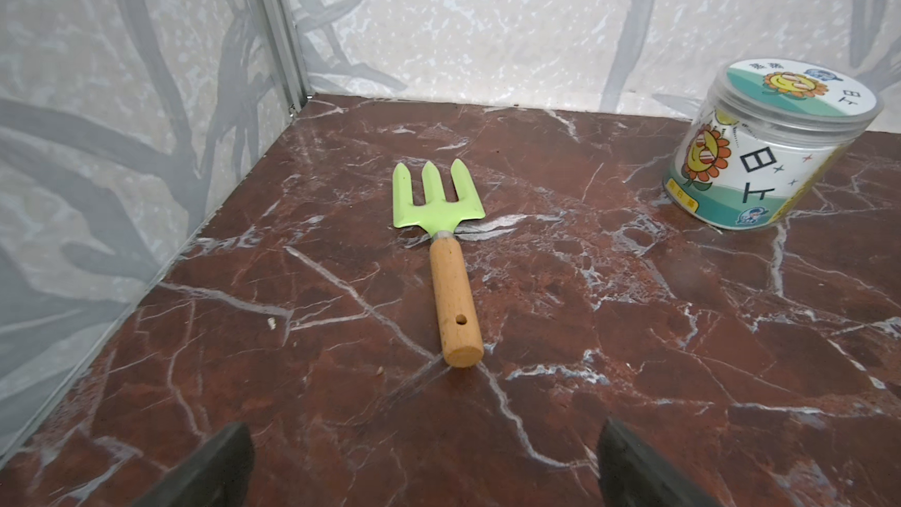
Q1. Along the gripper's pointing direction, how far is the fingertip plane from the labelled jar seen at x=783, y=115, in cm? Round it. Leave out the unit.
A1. 15

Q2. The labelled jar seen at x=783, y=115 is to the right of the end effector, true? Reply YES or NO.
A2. YES

